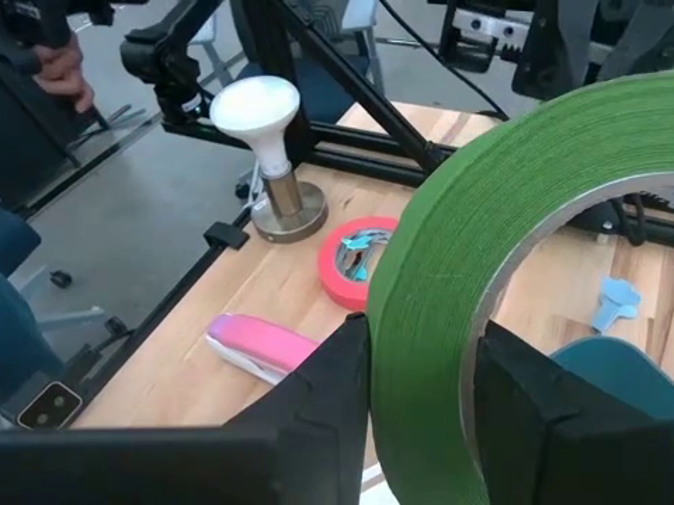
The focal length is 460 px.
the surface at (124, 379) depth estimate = 480 mm.
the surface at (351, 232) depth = 529 mm.
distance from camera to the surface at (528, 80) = 258 mm.
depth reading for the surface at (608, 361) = 329 mm.
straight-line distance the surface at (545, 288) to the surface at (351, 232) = 221 mm.
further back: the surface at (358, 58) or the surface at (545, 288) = The surface at (358, 58).
